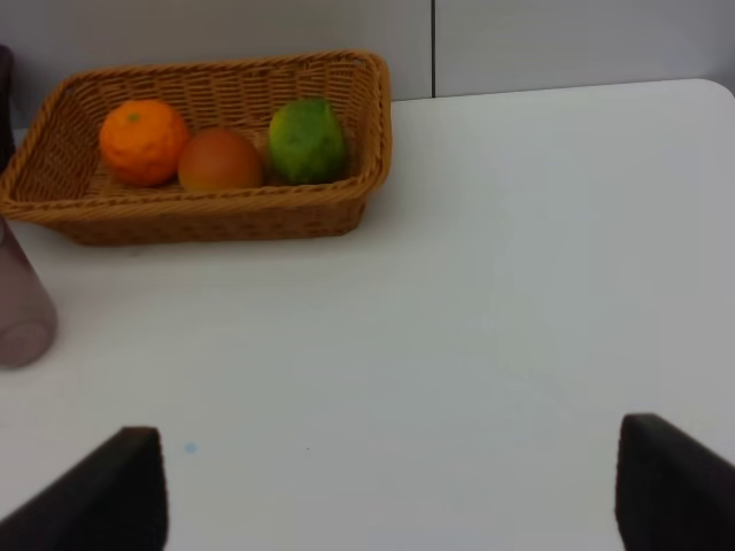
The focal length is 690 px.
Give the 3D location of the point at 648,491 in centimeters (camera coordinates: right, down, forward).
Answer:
(4.3, 3.2, 10.6)

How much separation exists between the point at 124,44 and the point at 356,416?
0.417 meters

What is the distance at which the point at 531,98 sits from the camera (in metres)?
0.651

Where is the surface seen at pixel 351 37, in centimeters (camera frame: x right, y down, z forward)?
(-1.2, -21.9, 62.6)

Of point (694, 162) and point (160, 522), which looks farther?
point (694, 162)

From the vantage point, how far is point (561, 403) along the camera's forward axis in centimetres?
42.5

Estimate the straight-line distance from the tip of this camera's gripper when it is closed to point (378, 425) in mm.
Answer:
312

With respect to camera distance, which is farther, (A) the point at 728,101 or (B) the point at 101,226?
(A) the point at 728,101

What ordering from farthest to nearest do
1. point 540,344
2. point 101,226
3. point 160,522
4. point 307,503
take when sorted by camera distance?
point 101,226, point 540,344, point 307,503, point 160,522

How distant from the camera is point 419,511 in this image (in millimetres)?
387

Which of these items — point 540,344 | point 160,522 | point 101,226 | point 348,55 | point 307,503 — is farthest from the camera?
point 348,55

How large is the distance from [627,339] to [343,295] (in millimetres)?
195

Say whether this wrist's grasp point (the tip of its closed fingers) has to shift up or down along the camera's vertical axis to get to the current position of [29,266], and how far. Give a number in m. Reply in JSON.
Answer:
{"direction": "up", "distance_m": 0.040}

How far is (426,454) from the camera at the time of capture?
0.411m

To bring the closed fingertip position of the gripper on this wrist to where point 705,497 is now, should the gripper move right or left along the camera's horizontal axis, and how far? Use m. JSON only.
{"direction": "right", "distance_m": 0.039}

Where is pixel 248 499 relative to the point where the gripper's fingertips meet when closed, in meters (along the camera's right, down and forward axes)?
(-0.072, 0.096, 0.282)

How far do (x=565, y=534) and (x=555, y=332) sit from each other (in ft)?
0.450

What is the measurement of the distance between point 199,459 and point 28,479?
0.105 meters

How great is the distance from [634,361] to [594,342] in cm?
2.7

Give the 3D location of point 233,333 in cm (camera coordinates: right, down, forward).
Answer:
(-9.3, 3.8, 48.9)

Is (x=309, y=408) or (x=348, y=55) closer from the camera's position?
(x=309, y=408)

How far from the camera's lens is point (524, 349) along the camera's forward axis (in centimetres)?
45.5

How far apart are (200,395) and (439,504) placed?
0.171 m

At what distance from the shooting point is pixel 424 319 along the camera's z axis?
48.0 centimetres

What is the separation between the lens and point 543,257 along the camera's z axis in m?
0.510

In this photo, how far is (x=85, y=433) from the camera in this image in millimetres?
444

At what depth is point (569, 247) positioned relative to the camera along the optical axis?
51.5 centimetres
